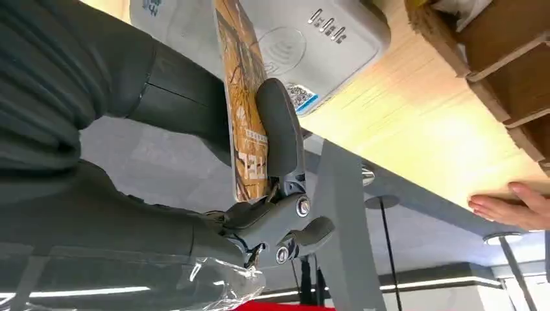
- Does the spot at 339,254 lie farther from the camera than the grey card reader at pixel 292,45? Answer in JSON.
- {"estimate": true}
